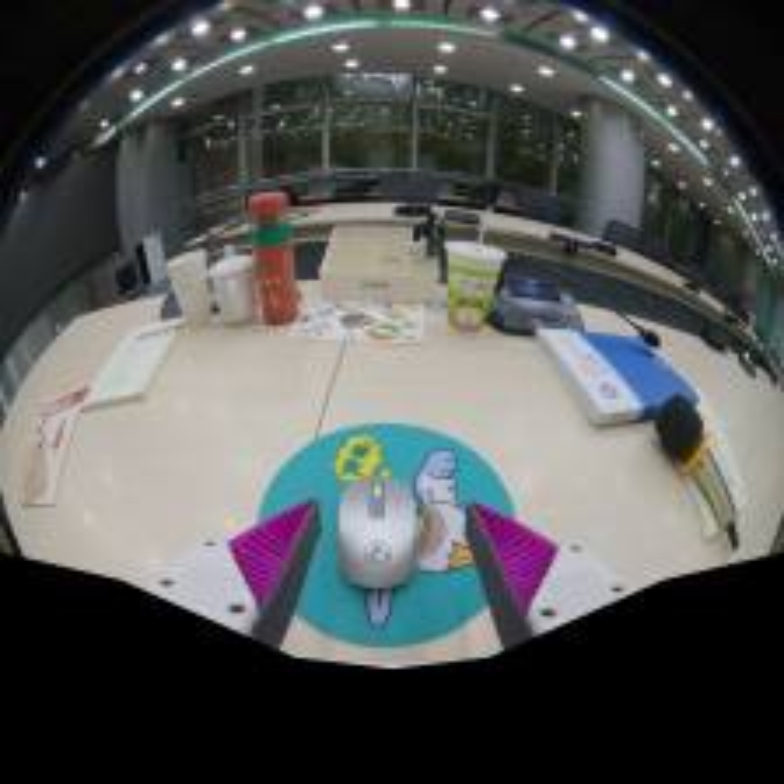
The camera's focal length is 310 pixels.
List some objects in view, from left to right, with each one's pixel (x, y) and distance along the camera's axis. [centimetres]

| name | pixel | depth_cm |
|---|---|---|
| white paper cup | [232, 278] | 43.0 |
| red thermos bottle | [267, 215] | 37.7 |
| sticker sheet | [323, 320] | 50.8 |
| silver computer mouse | [376, 540] | 19.0 |
| teal round mouse pad | [446, 474] | 27.6 |
| green and white paper cup | [474, 267] | 39.4 |
| black microphone | [572, 243] | 133.0 |
| blue and white box | [617, 379] | 35.5 |
| black microphone | [649, 337] | 42.9 |

